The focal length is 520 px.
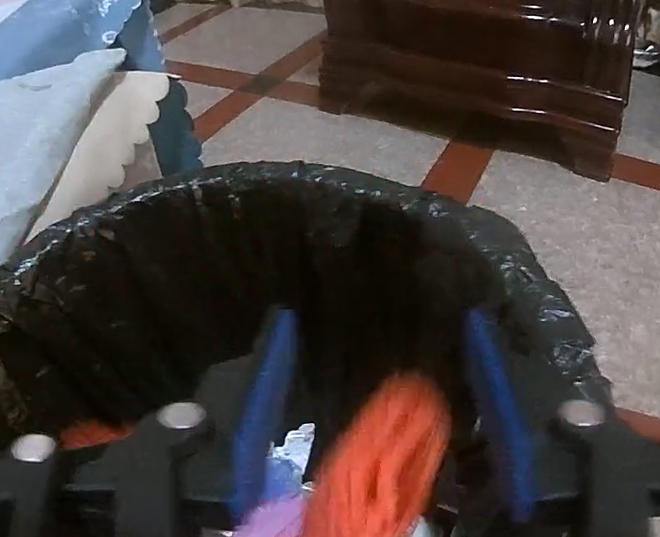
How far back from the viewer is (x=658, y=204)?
1005mm

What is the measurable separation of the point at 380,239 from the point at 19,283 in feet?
0.735

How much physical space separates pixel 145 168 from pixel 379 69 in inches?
34.24

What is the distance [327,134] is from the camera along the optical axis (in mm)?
1334

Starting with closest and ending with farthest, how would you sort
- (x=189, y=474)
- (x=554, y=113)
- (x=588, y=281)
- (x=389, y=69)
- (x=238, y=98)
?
(x=189, y=474)
(x=588, y=281)
(x=554, y=113)
(x=389, y=69)
(x=238, y=98)

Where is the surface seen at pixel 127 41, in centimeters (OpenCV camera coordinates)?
(-46.1, -48.0, 99.7)

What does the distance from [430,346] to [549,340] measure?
9.1 centimetres

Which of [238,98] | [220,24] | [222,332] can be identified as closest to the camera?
[222,332]

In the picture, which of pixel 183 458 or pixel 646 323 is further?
pixel 646 323

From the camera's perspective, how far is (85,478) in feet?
0.233

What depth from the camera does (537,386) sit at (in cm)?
8.9

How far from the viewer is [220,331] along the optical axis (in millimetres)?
376

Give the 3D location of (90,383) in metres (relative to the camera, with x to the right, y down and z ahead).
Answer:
(-0.165, 0.084, 0.324)

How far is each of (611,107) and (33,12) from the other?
1.272 meters

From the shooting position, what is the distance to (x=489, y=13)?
99.3cm

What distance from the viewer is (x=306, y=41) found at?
5.939ft

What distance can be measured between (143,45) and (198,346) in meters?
0.957

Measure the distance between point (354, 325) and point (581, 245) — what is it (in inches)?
30.90

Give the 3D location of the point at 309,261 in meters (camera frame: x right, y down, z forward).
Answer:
(-0.013, -0.004, 0.335)

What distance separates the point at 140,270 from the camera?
0.331 metres

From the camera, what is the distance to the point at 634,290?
0.854 m

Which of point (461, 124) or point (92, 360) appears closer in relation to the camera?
point (92, 360)

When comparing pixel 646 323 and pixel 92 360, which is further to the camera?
pixel 646 323
